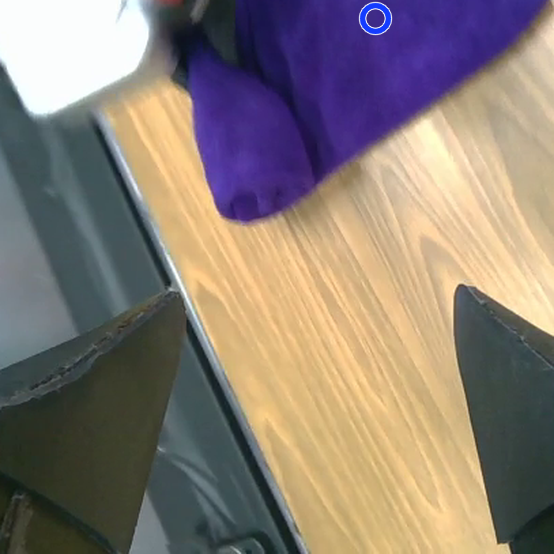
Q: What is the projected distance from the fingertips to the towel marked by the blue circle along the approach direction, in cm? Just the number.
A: 19.2
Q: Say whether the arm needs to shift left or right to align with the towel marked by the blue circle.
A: right
